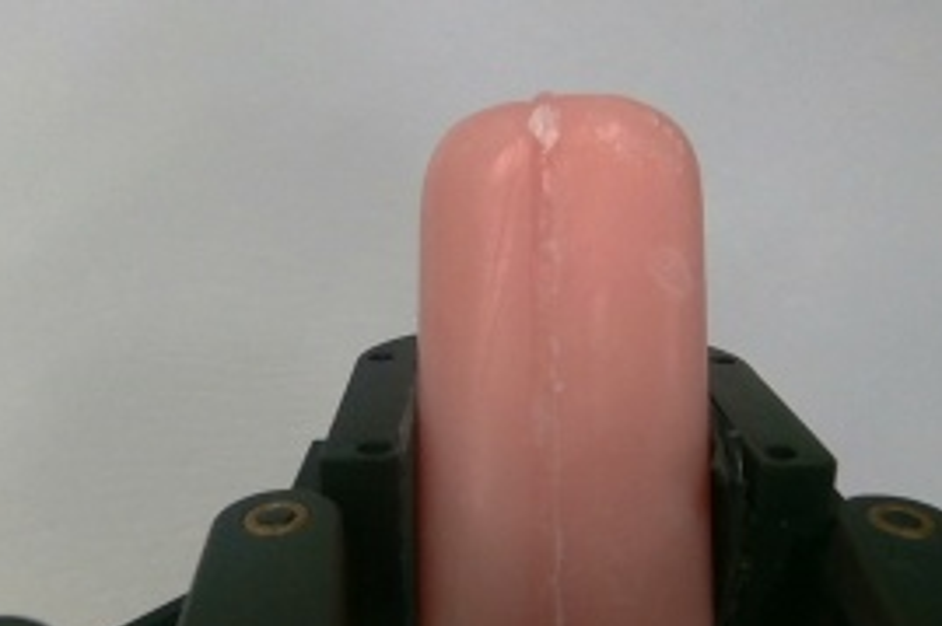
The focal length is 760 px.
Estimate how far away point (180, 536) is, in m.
0.182
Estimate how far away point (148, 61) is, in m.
0.204
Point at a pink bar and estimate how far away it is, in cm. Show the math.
Location: (565, 610)
Opposite edges: (420, 473), (704, 466)
Size in pixels = √((704 − 420)² + (473 − 466)²) = 284 px
Physical size ≈ 3.1 cm
Depth = focal length × physical size / size in pixels = 760 × 3.1 / 284 = 8.3 cm
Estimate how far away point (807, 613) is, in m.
0.082
